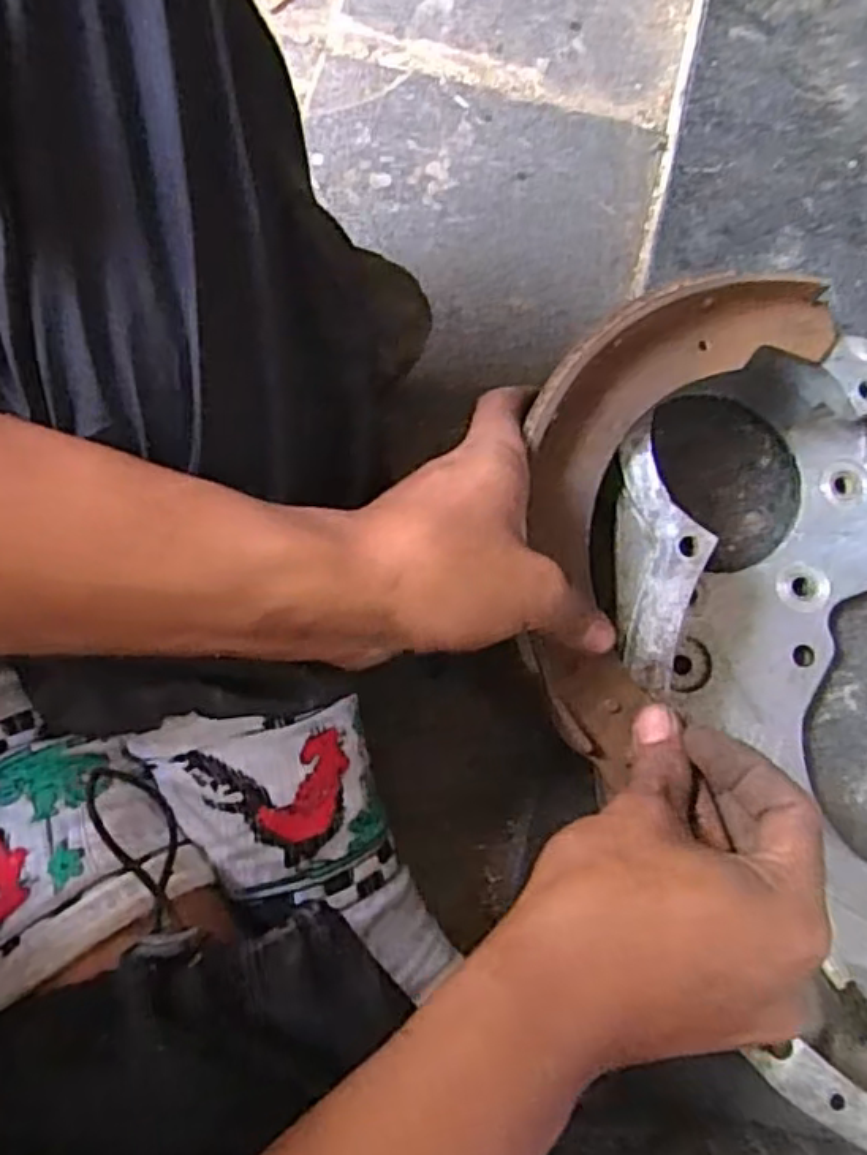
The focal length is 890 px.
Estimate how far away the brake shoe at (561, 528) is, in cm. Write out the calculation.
Opposite edges: (806, 279), (576, 751)
Actual size across the view ≈ 21.6 cm
Size in pixels = √((806 - 576)² + (751 - 279)²) = 525 px
Distance from the camera = focal length × actual size / size in pixels = 890 × 21.6 / 525 = 36.6 cm
